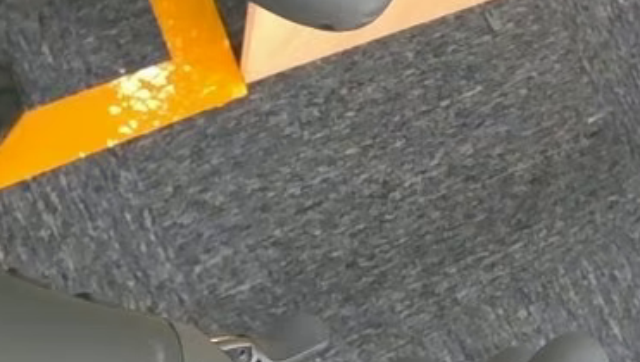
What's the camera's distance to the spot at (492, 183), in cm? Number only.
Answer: 76.6
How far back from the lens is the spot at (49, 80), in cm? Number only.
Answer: 73.8
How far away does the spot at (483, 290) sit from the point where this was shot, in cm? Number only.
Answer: 74.7
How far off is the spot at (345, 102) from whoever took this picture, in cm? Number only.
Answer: 76.6
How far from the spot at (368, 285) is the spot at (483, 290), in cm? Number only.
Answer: 12.0
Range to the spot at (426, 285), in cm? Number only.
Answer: 74.4
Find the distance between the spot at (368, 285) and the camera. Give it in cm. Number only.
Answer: 73.9
